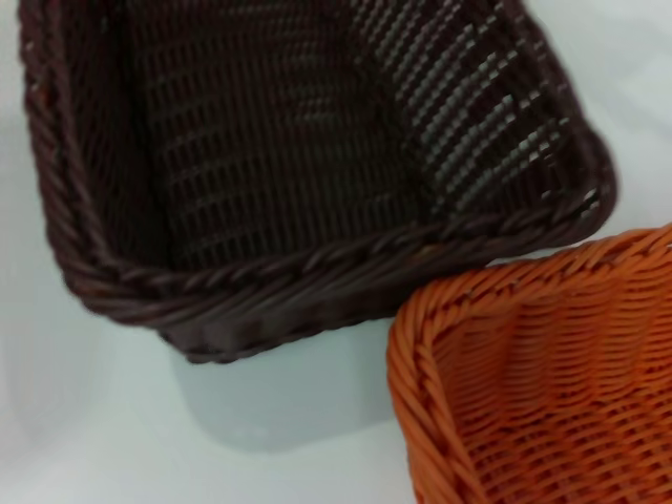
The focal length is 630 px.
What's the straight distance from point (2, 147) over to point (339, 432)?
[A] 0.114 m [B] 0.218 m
B
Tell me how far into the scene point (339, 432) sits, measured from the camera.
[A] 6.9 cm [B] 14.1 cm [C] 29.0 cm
C
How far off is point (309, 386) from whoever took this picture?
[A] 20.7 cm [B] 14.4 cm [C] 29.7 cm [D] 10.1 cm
C
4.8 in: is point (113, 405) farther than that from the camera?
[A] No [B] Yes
B
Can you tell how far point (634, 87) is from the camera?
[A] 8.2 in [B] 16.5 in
B
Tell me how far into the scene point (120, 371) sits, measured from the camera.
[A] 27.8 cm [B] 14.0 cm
A
